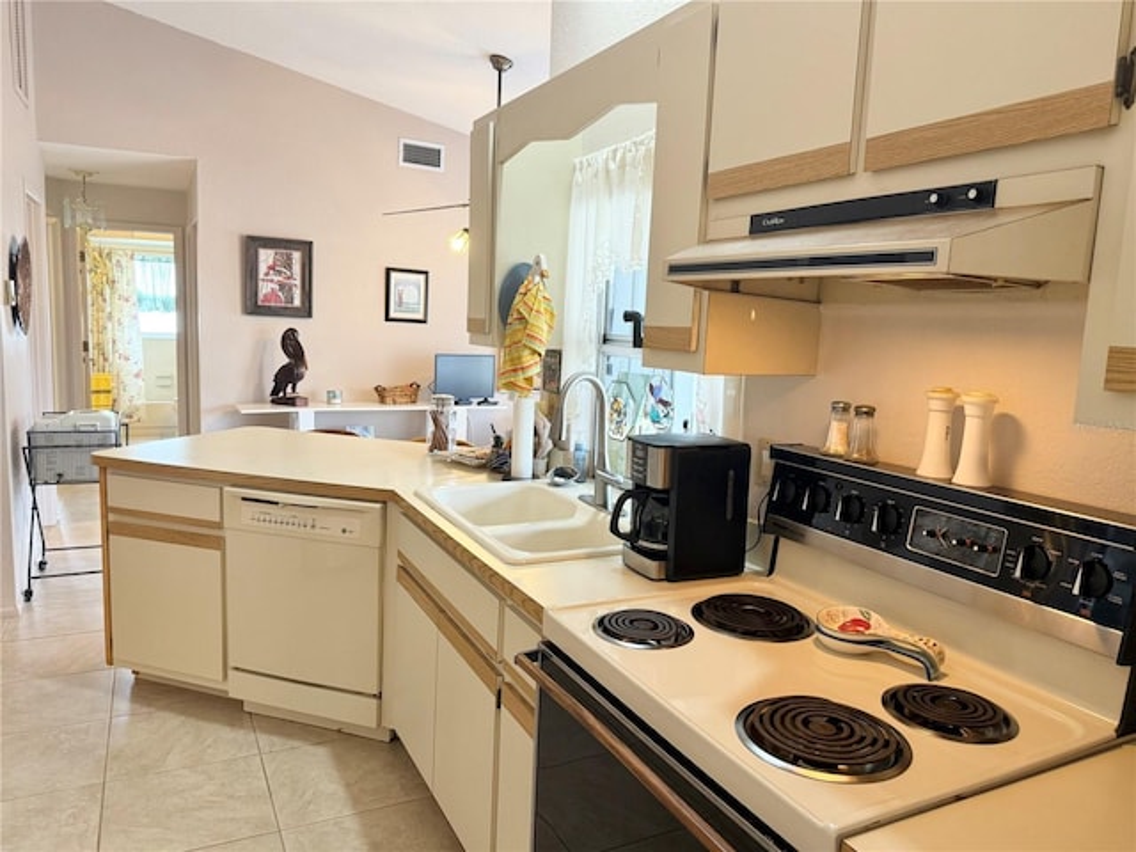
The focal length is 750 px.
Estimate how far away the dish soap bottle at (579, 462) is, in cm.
261.9
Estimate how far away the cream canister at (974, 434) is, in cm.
125.3
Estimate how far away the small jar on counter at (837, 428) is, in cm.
152.3
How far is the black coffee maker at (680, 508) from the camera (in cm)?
161.8
